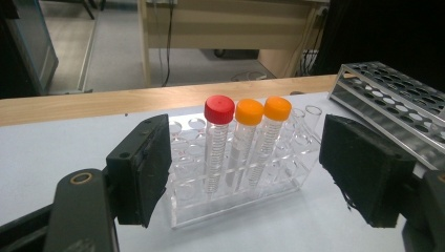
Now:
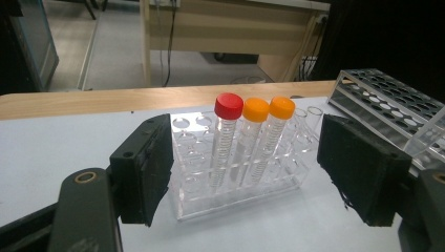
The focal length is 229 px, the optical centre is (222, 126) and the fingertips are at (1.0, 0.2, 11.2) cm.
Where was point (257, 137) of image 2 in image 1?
[252, 140]
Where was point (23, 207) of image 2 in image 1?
[18, 210]
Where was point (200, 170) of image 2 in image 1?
[193, 177]
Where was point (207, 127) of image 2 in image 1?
[200, 130]
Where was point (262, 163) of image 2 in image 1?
[259, 167]
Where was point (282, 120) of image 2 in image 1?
[278, 121]
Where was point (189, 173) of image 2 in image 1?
[181, 181]
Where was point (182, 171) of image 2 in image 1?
[173, 179]
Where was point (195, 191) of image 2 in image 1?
[189, 198]
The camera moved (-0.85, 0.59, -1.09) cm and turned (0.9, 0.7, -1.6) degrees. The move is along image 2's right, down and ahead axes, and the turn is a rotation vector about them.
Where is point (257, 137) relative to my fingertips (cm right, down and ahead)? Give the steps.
Match in image 1: (252, 140)
Lens distortion: small
Corrected for the turn = (252, 140) rotated by (-0.9, -0.7, 1.6) degrees = (249, 144)
Parallax in x = 249 - 257 = -8 px, too small to triangulate
Depth ~ 19.8 cm
Right of the camera = (x - centre x) * depth / focal length = (257 - 222) * 19.8 / 229 = 3.0 cm
Down from the camera = (y - centre y) * depth / focal length = (137 - 126) * 19.8 / 229 = 1.0 cm
From the fingertips = (right, down, depth) - fingertips = (3.0, 1.0, 19.8) - (1.0, 0.2, 11.2) = (2.0, 0.8, 8.6) cm
Would closing now pinch that exact spot? no
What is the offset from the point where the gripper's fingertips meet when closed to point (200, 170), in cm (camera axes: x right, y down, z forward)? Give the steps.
Match in image 1: (193, 177)
Lens distortion: small, but the parallax is too slight for a reliable depth
Depth ~ 18.7 cm
Right of the camera = (x - centre x) * depth / focal length = (200 - 222) * 18.7 / 229 = -1.8 cm
Down from the camera = (y - centre y) * depth / focal length = (170 - 126) * 18.7 / 229 = 3.6 cm
From the fingertips = (right, down, depth) - fingertips = (-1.8, 3.6, 18.7) - (1.0, 0.2, 11.2) = (-2.8, 3.4, 7.5) cm
Would closing now pinch that exact spot? no
